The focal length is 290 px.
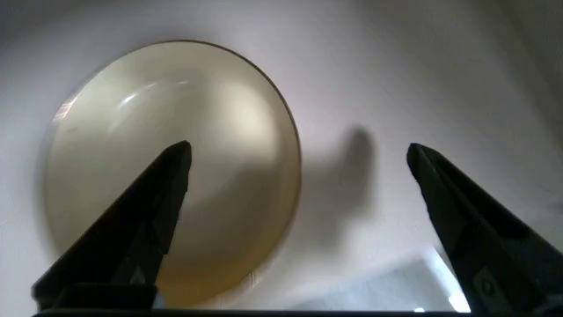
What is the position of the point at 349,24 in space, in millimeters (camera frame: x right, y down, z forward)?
(45, -89, 191)

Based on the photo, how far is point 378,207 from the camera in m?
0.165

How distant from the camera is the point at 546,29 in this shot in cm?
14.6

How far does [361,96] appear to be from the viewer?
0.590ft

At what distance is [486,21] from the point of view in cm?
17.2

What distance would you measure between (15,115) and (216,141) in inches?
6.73

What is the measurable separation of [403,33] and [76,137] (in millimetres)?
226

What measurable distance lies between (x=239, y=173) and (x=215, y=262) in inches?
2.28

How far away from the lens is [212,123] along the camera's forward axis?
19.3 centimetres

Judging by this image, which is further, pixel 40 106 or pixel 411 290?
pixel 40 106

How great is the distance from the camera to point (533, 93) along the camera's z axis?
6.29 inches

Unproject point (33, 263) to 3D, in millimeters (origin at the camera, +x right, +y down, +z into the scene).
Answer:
(-167, 71, 194)

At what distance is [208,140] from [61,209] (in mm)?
112

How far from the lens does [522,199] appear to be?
151 mm

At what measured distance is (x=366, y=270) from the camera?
158 mm

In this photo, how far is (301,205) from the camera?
174mm

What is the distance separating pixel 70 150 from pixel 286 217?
0.154 m

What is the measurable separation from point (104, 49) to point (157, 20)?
4.8cm

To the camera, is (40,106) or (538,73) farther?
(40,106)

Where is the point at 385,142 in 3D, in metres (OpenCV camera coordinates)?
(0.062, -0.010, 0.171)
